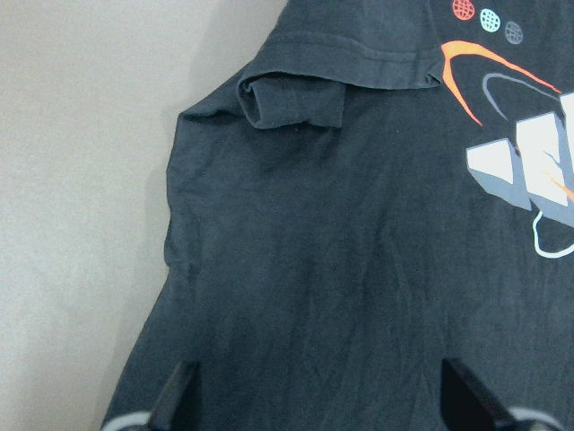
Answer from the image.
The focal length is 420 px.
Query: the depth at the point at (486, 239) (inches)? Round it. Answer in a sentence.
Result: The camera is separated from the point at (486, 239) by 10 inches.
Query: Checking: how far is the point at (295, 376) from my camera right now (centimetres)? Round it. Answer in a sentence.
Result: The distance between the lens and the point at (295, 376) is 21 centimetres.
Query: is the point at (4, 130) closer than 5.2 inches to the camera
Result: Nope.
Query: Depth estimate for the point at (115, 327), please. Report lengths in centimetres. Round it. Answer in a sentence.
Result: Looking through the camera, the point at (115, 327) is about 19 centimetres away.
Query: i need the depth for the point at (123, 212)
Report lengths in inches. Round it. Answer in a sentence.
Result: The point at (123, 212) appears at a camera distance of 8 inches.
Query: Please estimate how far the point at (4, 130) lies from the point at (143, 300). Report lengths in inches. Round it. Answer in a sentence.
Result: The distance from the point at (4, 130) to the point at (143, 300) is 4 inches.
